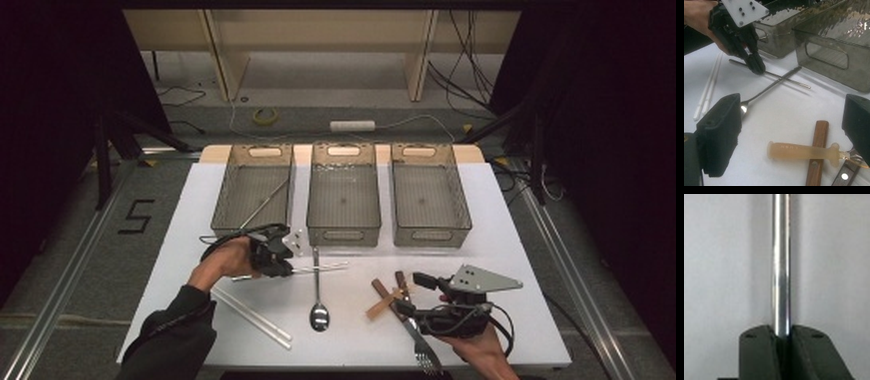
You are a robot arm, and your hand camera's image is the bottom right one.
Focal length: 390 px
(1) Between the metal chopstick at column 782, row 232 and point column 831, row 299, how far is it, in cm?
Solution: 2.4
(2) What depth does the camera see point column 688, row 219 at, in cm?
Solution: 11.5
(3) Please compute the straight-line distance between point column 784, row 304 and point column 798, row 331. In cm, please.
Solution: 1.7
(4) Say the depth of point column 702, row 366. In cm, please.
Solution: 11.0
(5) How far is the metal chopstick at column 782, row 232 from where the picture was taken, in cm?
Solution: 11.3
(6) Work out how far point column 869, row 297 is from the camera's viewpoint. In cm, please.
Solution: 11.3
(7) Distance of point column 784, row 304 from the lens, in cm?
Solution: 11.1
(8) Compute the depth of point column 831, row 299 in camera coordinates. In cm, please.
Solution: 11.3
